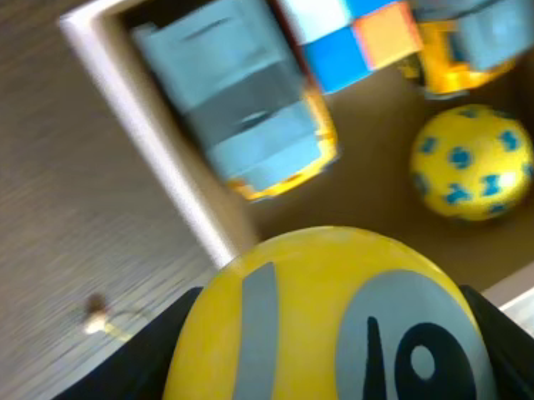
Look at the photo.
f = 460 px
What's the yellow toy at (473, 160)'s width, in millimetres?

62

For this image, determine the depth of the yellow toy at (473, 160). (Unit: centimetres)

23.2

